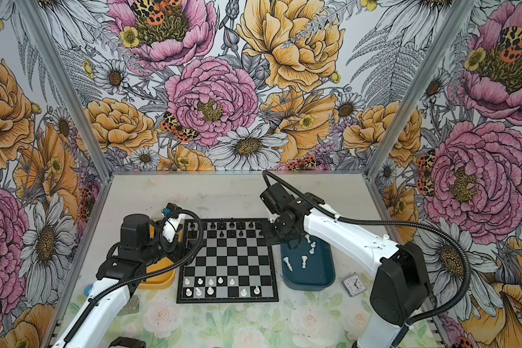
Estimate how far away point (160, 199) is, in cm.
114.7
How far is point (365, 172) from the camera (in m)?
1.27
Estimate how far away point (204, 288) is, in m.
0.88
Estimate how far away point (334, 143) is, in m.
1.16
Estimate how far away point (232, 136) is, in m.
1.13
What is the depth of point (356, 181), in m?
1.23
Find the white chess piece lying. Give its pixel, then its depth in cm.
(285, 258), 95.3 cm
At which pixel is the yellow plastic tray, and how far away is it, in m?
(162, 281), 0.855 m
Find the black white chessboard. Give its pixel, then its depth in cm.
(235, 263), 94.0 cm
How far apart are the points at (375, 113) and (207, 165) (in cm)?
70.6
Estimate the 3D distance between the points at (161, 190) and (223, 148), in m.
0.32
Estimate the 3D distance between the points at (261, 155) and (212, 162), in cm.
21.9
